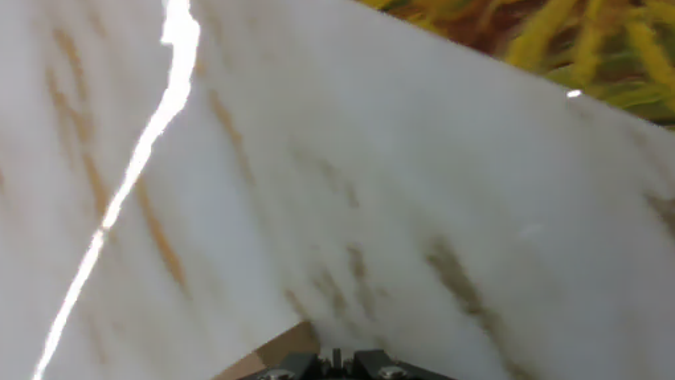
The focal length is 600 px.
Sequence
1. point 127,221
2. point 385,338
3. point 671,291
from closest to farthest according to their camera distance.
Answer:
1. point 671,291
2. point 385,338
3. point 127,221

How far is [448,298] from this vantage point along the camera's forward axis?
0.27m

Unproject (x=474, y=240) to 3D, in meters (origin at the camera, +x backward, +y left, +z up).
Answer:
(-0.272, -0.062, -0.023)

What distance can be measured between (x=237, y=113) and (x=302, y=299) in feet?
0.33

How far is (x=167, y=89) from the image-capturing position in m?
0.31

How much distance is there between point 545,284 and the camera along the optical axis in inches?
10.35

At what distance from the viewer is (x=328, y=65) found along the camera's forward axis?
292 mm

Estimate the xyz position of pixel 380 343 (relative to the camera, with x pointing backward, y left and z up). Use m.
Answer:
(-0.281, -0.020, -0.072)

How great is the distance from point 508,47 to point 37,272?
0.27 meters

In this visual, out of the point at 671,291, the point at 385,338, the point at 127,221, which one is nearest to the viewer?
the point at 671,291

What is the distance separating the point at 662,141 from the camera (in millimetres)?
252

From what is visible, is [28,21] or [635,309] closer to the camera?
[635,309]

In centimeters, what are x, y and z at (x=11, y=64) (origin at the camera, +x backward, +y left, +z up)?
(-33.9, 18.2, 7.0)

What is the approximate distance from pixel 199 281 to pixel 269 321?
0.04m

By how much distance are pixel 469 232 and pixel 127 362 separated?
19.0 cm

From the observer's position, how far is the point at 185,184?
31.0 centimetres

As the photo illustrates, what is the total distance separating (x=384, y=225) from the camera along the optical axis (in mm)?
283

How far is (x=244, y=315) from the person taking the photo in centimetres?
30.0

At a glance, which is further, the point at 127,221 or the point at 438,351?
the point at 127,221

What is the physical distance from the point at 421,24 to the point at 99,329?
8.99 inches

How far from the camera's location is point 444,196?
10.85 inches

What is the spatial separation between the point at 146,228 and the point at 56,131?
0.08m
